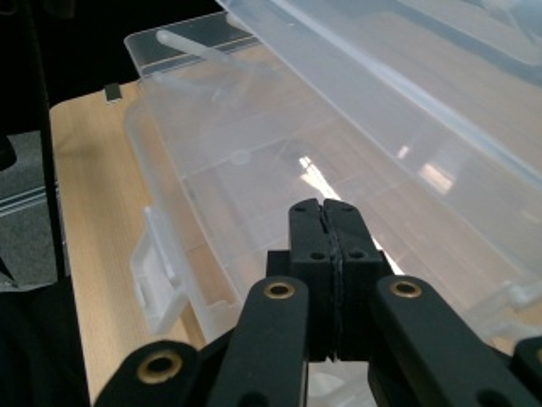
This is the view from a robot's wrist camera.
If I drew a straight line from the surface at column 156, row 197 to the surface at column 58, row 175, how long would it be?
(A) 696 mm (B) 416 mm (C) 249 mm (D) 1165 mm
(C) 249 mm

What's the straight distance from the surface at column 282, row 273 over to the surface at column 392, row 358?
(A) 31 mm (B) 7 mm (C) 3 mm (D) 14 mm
(A) 31 mm

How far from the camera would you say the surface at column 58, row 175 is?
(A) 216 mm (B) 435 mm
(B) 435 mm

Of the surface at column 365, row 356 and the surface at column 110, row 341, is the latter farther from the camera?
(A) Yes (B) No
(A) Yes

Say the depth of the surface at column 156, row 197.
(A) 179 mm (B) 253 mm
(B) 253 mm

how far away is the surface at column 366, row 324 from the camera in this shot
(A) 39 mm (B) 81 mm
(B) 81 mm

